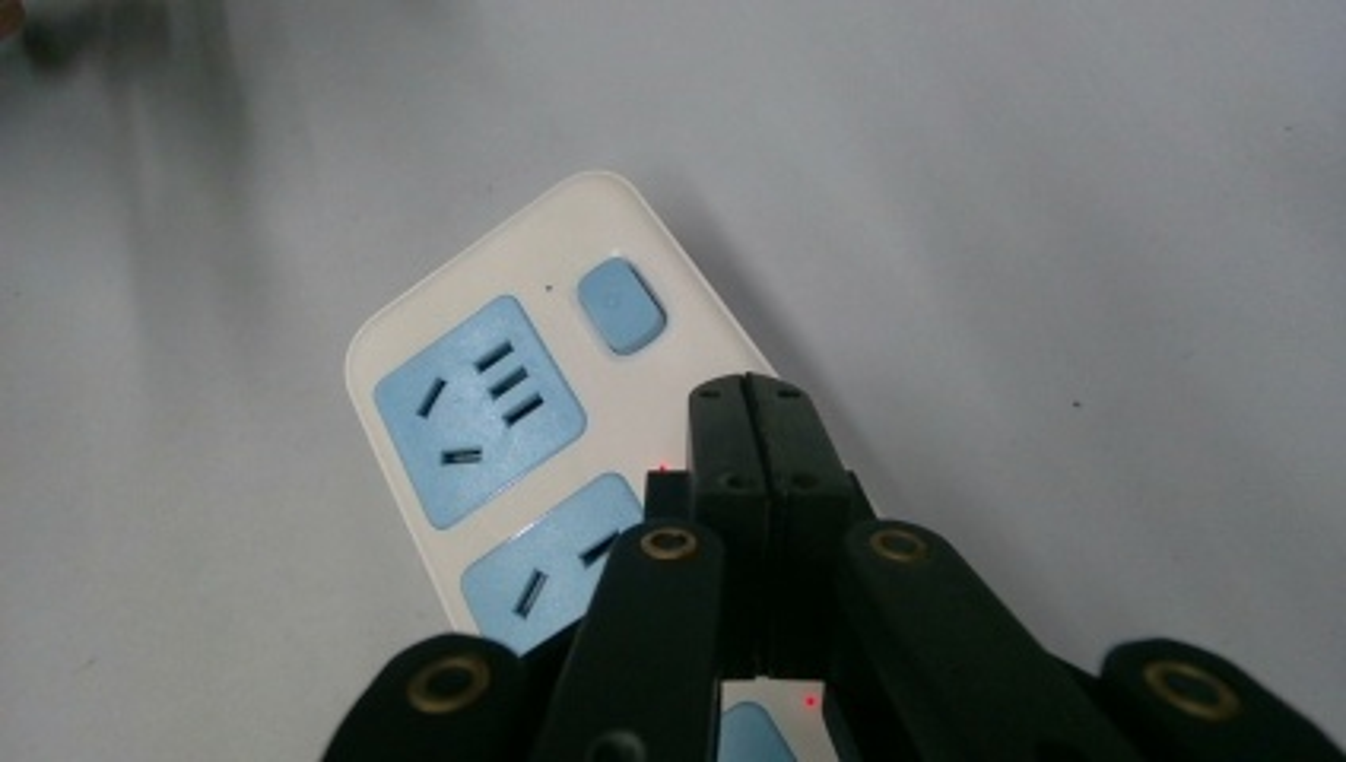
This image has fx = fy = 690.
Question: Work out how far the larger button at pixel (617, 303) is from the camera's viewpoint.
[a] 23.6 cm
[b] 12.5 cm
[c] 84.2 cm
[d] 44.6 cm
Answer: b

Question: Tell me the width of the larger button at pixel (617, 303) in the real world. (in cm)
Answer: 1.1 cm.

